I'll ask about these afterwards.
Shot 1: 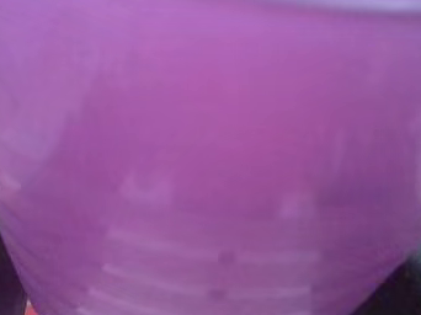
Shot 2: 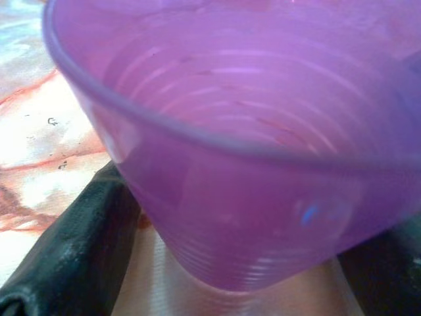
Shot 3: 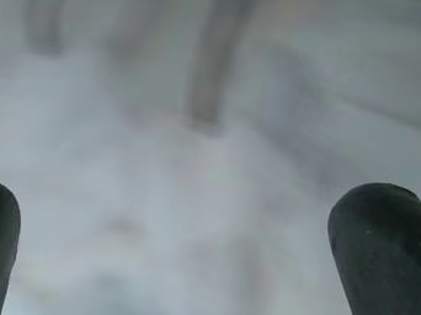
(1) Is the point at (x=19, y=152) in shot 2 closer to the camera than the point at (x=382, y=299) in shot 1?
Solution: no
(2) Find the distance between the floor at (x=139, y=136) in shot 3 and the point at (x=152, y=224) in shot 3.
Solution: 6.7 inches
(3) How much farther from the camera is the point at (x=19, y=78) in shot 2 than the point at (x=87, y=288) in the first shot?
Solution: 4.3 inches
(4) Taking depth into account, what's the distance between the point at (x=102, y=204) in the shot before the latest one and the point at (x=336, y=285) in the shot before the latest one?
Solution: 3.0 inches
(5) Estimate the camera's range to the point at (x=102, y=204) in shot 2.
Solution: 2.6 inches
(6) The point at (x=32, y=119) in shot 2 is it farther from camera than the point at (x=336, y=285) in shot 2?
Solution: yes
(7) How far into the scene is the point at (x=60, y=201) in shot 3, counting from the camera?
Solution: 35.7 inches
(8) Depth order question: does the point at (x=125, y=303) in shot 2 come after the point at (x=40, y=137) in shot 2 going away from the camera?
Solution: no
